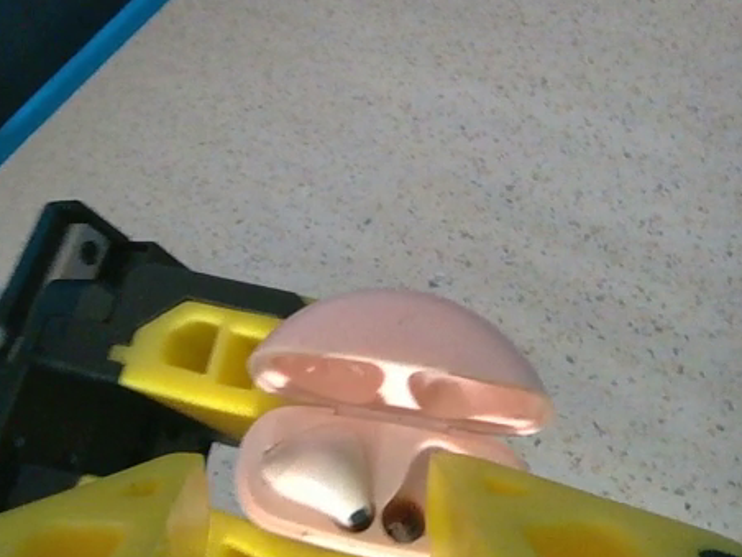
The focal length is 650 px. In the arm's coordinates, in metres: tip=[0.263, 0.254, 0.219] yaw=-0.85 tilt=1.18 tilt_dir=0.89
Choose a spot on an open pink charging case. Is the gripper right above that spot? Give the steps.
Open pink charging case: at (391, 386)
Spot straight below the gripper: (330, 497)
Gap right in the picture ≈ 0.012 m
Gap up in the picture ≈ 0.015 m
Picture right, in the arm's axes = (cos(yaw), sin(yaw)) = (cos(-0.85), sin(-0.85)) = (0.660, -0.751)
Picture up, in the arm's axes = (-sin(yaw), cos(yaw)) = (0.751, 0.660)
Move = gap right · picture right + gap up · picture up = 0.012 · (0.660, -0.751) + 0.015 · (0.751, 0.660) = (0.019, 0.001) m
Goal = tip + move = (0.263, 0.254) + (0.019, 0.001) = (0.282, 0.255) m
Length of the move = √(0.019² + 0.001²) = 0.019 m
Lined up (within 0.02 m)? 0.019 < 0.02, so yes
